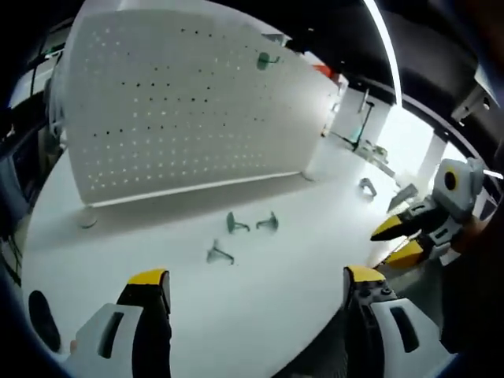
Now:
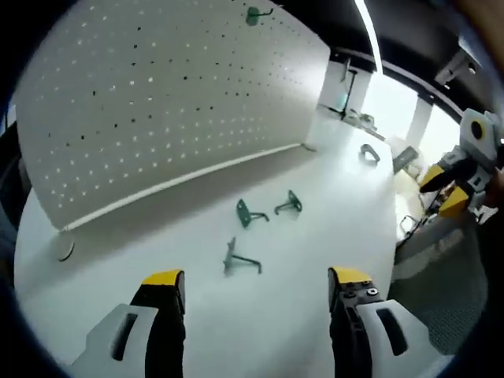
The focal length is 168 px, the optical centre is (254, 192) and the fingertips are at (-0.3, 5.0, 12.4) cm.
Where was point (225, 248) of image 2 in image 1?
[211, 243]
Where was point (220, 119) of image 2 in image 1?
[222, 145]
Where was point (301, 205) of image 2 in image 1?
[277, 225]
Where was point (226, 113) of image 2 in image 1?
[228, 141]
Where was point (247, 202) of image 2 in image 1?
[235, 215]
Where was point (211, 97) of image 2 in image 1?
[217, 127]
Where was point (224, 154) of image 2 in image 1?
[219, 175]
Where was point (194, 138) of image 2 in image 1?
[195, 159]
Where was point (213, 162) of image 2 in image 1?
[210, 180]
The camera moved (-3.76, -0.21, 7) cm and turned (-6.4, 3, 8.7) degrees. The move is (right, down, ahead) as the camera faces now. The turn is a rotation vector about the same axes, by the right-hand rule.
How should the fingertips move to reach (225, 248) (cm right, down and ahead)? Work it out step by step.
Match in image 1: (211, 243)
Lens distortion: too large to triangulate
Depth by eye ≈ 19.8 cm
Right of the camera ≈ -3.6 cm
Down from the camera ≈ 6.9 cm
Offset = (right, down, depth) - fingertips = (-3.6, 6.9, 19.8) - (-0.3, 5.0, 12.4) = (-3.3, 1.9, 7.4) cm
Between the fingers? no
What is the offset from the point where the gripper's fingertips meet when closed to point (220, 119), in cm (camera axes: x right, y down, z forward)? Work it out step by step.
Match in image 1: (222, 145)
Lens distortion: too large to triangulate
Depth by eye ≈ 27.3 cm
Right of the camera ≈ -6.1 cm
Down from the camera ≈ -13.0 cm
Offset = (right, down, depth) - fingertips = (-6.1, -13.0, 27.3) - (-0.3, 5.0, 12.4) = (-5.8, -18.0, 14.9) cm
Between the fingers? no
